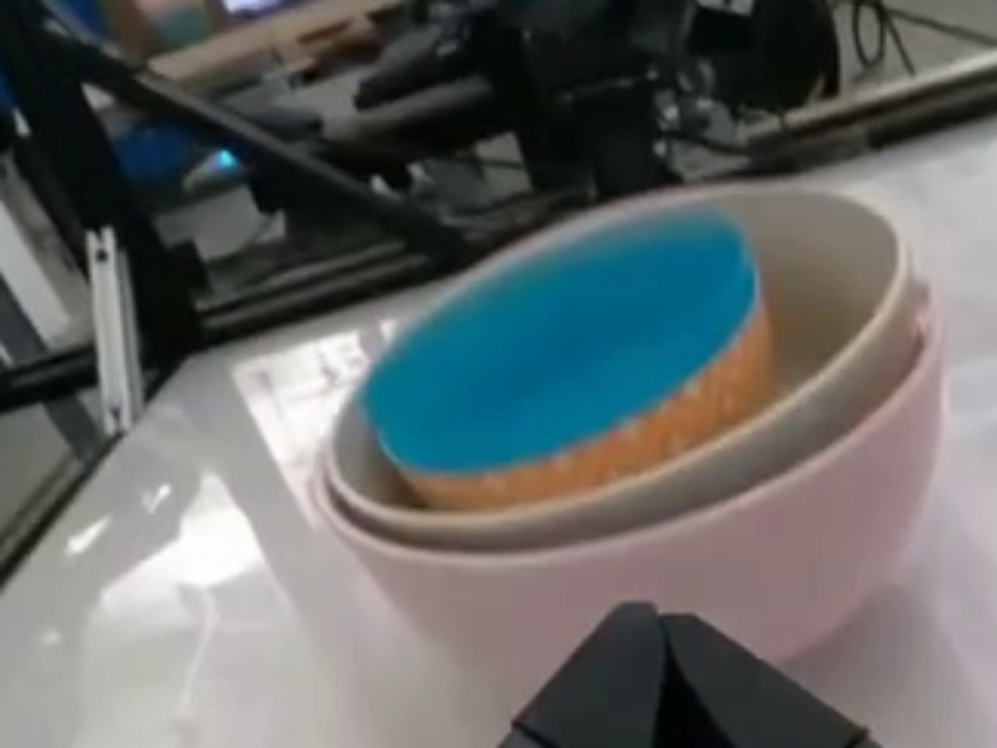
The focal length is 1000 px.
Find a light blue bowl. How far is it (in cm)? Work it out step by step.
Pixel: (475, 395)
Edges: (380, 439), (749, 255)
Size in the image = sqrt((749 - 380)**2 + (439 - 255)**2) = 412 px
Physical size ~ 12.0 cm
Depth = focal length * physical size / size in the image = 1000 * 12.0 / 412 = 29.1 cm
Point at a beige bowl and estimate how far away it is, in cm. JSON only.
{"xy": [838, 272], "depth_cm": 31.1}
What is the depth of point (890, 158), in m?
0.727
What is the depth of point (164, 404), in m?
0.714
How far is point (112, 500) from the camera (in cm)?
58.8
